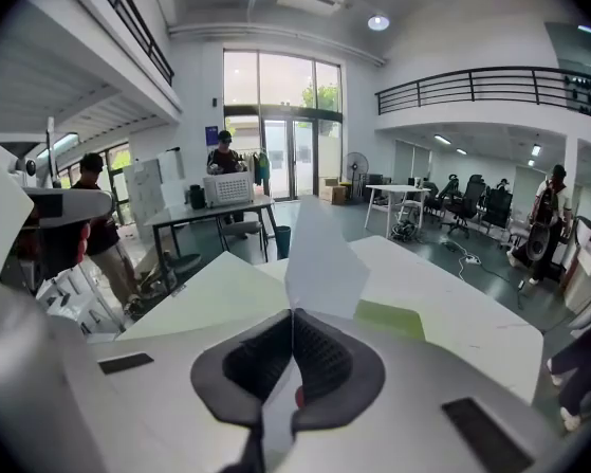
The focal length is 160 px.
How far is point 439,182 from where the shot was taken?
5.979 meters

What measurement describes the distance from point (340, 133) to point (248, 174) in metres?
5.204

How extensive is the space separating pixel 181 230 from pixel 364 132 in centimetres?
659.2

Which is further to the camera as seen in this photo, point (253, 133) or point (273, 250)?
point (253, 133)

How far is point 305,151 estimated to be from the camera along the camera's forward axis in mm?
4929

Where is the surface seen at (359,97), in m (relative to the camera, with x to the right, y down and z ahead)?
(2.296, -4.886, 4.371)

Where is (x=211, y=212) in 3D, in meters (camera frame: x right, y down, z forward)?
(-0.737, -0.212, 1.313)

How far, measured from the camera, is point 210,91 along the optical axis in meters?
2.996

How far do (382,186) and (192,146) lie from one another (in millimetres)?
4504

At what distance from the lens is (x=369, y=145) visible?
205.43 inches

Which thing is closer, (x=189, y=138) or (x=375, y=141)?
(x=189, y=138)

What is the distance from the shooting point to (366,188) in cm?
509.2

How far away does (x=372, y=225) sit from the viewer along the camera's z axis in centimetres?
319.6

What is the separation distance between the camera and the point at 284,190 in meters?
5.209

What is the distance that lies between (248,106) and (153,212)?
385.8 centimetres

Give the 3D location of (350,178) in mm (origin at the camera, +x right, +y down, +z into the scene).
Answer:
(1849, -1947, 5050)

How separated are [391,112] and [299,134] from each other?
133.23 inches

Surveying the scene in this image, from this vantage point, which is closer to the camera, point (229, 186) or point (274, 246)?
point (229, 186)

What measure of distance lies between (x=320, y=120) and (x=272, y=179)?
2.641 meters

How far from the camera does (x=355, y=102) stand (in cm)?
439.9

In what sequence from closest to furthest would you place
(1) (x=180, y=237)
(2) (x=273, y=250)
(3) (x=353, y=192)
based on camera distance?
(2) (x=273, y=250), (1) (x=180, y=237), (3) (x=353, y=192)

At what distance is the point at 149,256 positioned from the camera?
8.149ft

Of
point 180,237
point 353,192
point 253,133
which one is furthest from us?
point 353,192
